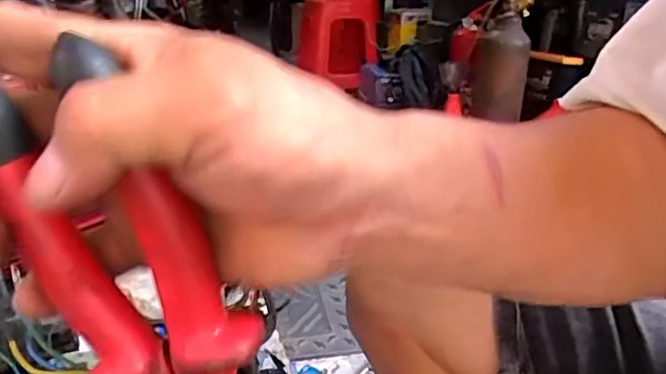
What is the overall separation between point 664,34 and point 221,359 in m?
0.274

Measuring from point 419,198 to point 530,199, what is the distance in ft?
0.184

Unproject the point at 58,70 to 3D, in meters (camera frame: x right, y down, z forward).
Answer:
(-0.084, -0.035, 0.185)

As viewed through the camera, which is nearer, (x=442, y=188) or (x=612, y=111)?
(x=442, y=188)

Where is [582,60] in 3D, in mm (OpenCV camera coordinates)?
(782, -390, 1945)

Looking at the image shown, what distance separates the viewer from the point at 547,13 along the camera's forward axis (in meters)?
2.532

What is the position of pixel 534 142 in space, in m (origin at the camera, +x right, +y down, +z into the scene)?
(0.088, -0.019, 0.267)

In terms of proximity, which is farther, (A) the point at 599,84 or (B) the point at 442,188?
(A) the point at 599,84

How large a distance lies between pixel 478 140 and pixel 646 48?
0.140 metres

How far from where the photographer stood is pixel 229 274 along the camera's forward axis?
0.221 metres

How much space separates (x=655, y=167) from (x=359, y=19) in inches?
105.46

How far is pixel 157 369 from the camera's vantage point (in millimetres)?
217

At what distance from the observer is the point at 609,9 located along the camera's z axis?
1834 mm

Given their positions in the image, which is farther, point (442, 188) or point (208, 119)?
point (442, 188)

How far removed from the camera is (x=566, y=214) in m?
0.257

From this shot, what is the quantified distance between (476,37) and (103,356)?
1.970 metres

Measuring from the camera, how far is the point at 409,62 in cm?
203.3

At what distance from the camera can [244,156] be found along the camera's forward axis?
0.554ft

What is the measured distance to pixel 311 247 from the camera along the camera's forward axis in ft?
0.688

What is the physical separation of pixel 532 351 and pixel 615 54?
19.7 cm

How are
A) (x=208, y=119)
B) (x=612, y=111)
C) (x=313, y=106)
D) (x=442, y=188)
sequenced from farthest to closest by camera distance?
(x=612, y=111) > (x=442, y=188) > (x=313, y=106) > (x=208, y=119)

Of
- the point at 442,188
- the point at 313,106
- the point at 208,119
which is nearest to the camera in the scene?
the point at 208,119

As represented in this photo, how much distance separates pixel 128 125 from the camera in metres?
0.162
